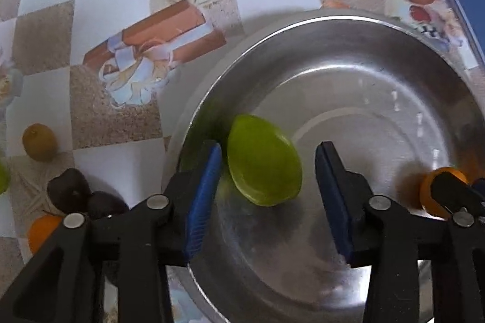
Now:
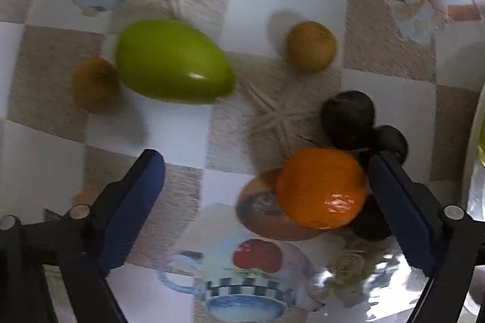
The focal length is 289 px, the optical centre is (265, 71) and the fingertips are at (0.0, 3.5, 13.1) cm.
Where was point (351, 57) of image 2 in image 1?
[77, 139]
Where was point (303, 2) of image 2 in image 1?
[42, 106]
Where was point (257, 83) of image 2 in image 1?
[27, 175]
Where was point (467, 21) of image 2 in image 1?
[203, 54]
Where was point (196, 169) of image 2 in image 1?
[14, 238]
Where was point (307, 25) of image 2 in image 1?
[28, 129]
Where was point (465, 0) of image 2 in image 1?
[200, 33]
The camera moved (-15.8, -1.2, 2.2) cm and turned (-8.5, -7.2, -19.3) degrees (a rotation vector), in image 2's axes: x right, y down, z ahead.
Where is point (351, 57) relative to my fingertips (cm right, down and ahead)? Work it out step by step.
In image 1: (77, 139)
Lens distortion: too large to triangulate
Depth by eye ≈ 15.7 cm
Right of the camera = (x - centre x) × depth / focal length = (351 - 265) × 15.7 / 289 = 4.7 cm
Down from the camera = (y - centre y) × depth / focal length = (57 - 71) × 15.7 / 289 = -0.8 cm
From the fingertips = (right, down, depth) - fingertips = (4.7, -0.8, 15.7) - (0.0, 3.5, 13.1) = (4.7, -4.3, 2.6) cm
Between the fingers? no
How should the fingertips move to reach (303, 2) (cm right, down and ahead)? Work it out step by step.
In image 1: (42, 106)
Lens distortion: too large to triangulate
Depth by eye ≈ 15.9 cm
Right of the camera ≈ 2.2 cm
Down from the camera ≈ -3.9 cm
From the fingertips = (right, down, depth) - fingertips = (2.2, -3.9, 15.9) - (0.0, 3.5, 13.1) = (2.2, -7.4, 2.8) cm
Between the fingers? no
